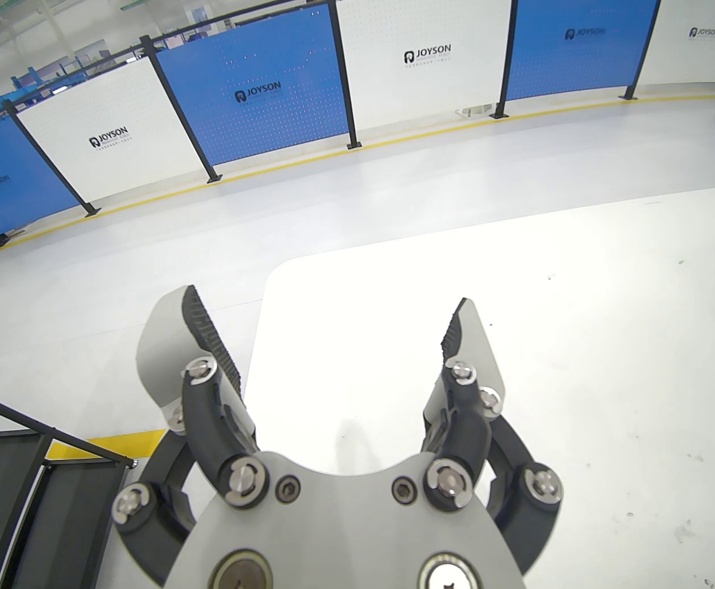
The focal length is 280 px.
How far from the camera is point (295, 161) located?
253.8cm

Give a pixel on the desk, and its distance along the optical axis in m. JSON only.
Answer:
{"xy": [562, 333], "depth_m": 0.291}

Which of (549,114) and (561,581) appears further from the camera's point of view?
(549,114)

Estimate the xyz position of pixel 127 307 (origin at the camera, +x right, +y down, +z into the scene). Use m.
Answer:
(-1.342, 0.072, 1.495)

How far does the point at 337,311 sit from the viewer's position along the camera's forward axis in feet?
1.157

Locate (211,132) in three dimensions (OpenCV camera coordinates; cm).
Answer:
(-122.7, -137.3, 221.8)

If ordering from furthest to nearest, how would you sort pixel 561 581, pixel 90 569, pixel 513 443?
1. pixel 90 569
2. pixel 561 581
3. pixel 513 443

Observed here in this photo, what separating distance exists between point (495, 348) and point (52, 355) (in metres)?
2.108

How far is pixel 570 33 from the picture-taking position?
84.46 inches

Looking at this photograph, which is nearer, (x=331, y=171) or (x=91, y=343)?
(x=91, y=343)

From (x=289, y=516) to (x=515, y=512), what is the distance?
0.056 metres

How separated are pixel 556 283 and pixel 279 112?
101.33 inches

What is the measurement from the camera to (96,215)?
2.429 m

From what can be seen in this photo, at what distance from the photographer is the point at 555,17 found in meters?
2.052

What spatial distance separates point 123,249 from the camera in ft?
6.360

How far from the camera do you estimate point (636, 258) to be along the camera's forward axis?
1.134 ft

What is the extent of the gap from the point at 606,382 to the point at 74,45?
377.8cm

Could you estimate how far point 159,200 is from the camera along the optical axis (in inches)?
95.10
